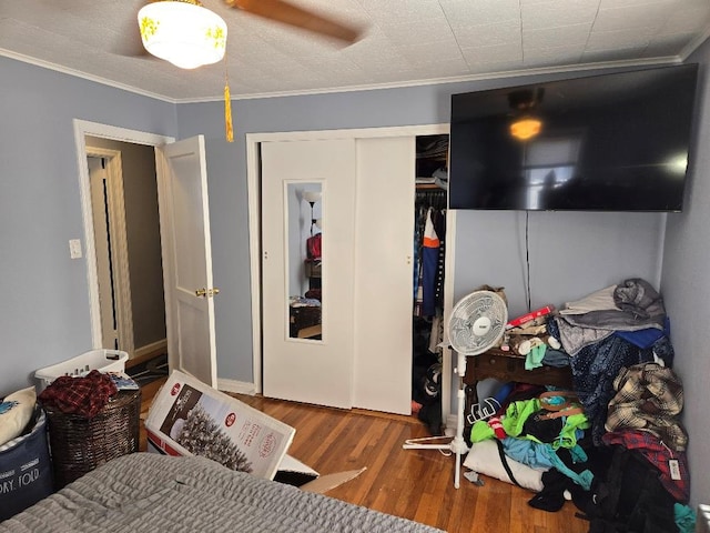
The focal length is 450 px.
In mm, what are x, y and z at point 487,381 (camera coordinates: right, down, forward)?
(837, 725, 2855)

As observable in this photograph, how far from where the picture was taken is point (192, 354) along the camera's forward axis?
314 cm

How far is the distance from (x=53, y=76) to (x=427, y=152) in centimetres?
224

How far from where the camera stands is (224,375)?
11.7 feet

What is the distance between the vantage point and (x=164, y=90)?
3010 mm

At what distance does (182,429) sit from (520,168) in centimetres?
211

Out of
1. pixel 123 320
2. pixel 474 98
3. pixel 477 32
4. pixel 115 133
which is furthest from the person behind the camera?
pixel 123 320

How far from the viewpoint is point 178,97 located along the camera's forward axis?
10.5 ft

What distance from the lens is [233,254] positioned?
337 cm

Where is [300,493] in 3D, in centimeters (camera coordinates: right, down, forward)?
(-15, 63, 125)

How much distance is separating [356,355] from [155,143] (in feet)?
6.79

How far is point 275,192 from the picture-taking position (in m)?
3.23

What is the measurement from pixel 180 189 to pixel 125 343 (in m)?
1.92

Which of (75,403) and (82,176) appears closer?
(75,403)

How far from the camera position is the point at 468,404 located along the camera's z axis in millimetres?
2633

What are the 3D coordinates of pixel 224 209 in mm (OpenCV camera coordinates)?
(-965, -423, 3348)

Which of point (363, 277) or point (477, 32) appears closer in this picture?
point (477, 32)

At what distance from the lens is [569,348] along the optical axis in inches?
89.9

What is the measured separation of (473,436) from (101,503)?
1.93m

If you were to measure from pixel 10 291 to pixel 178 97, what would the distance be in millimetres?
1681

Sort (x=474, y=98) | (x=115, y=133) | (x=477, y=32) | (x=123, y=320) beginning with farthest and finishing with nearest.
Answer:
(x=123, y=320) → (x=115, y=133) → (x=474, y=98) → (x=477, y=32)

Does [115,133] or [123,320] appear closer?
[115,133]

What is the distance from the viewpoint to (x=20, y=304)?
237cm
